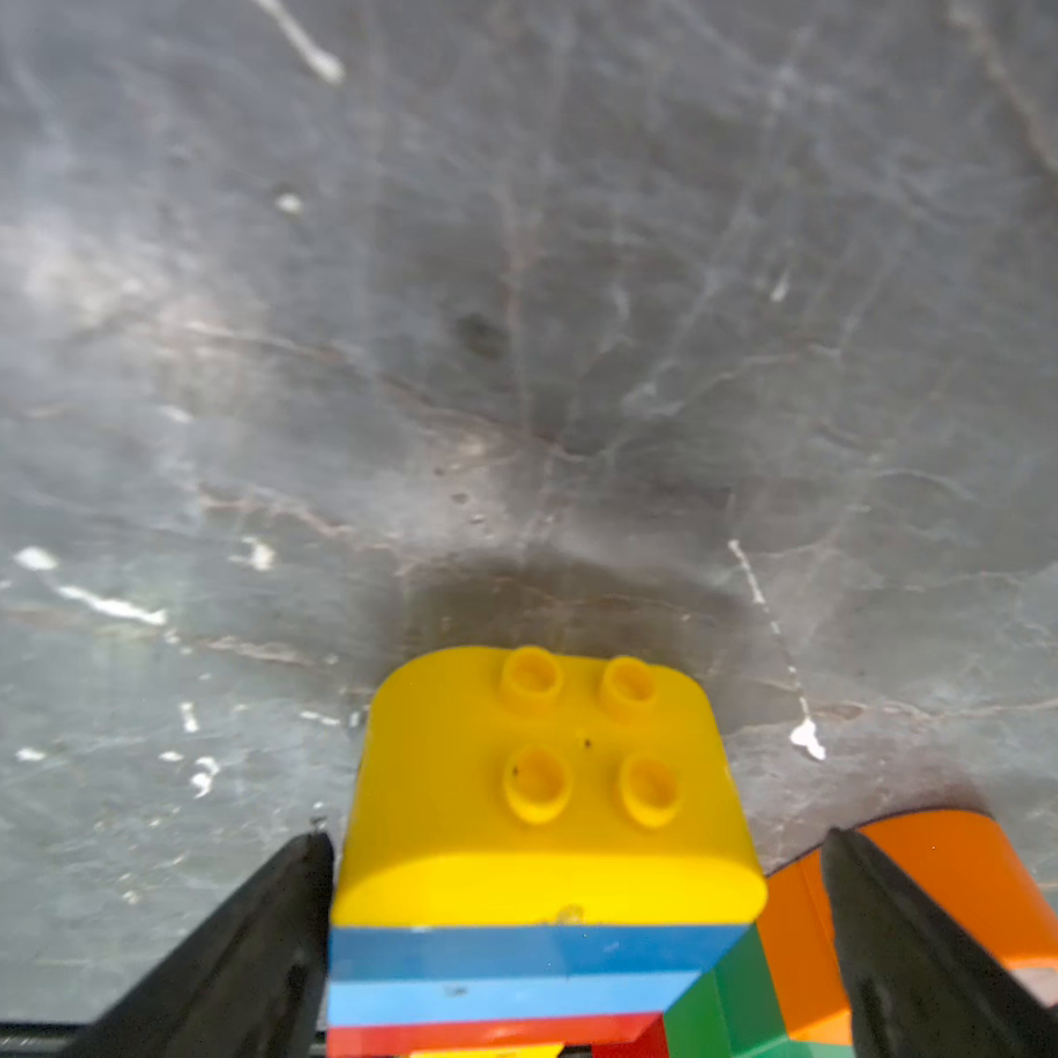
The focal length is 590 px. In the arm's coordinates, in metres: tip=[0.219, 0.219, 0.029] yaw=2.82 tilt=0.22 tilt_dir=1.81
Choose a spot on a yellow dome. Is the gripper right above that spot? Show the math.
Yellow dome: pixel (543, 779)
Going straight down, the gripper lands at: (587, 866)
Error right in the image ≈ -0.005 m
Error up in the image ≈ 0.026 m
Image right, in the arm's axes = (cos(yaw), sin(yaw)) = (cos(2.82), sin(2.82)) = (-0.949, 0.316)
Image up, in the arm's axes = (-sin(yaw), cos(yaw)) = (-0.316, -0.949)
Move = error right × image right + error up × image up = -0.005 × (-0.949, 0.316) + 0.026 × (-0.316, -0.949) = (-0.003, -0.026) m
New position = tip + move = (0.219, 0.219) + (-0.003, -0.026) = (0.216, 0.193) m
Distance to move = √((-0.003)² + (-0.026)²) = 0.026 m
Lined up (within 0.02 m)? 0.026 ≥ 0.02, so no
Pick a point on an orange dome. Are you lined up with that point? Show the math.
Orange dome: pixel (964, 879)
Going straight down, the gripper lands at: (587, 866)
Error right in the image ≈ 0.090 m
Error up in the image ≈ -0.047 m
Image right, in the arm's axes = (cos(yaw), sin(yaw)) = (cos(2.82), sin(2.82)) = (-0.949, 0.316)
Image up, in the arm's axes = (-sin(yaw), cos(yaw)) = (-0.316, -0.949)
Move = error right × image right + error up × image up = 0.090 × (-0.949, 0.316) + (-0.047) × (-0.316, -0.949) = (-0.071, 0.073) m
New position = tip + move = (0.219, 0.219) + (-0.071, 0.073) = (0.148, 0.292) m
Distance to move = √((-0.071)² + 0.073²) = 0.102 m
Lined up (within 0.02 m)? 0.102 ≥ 0.02, so no
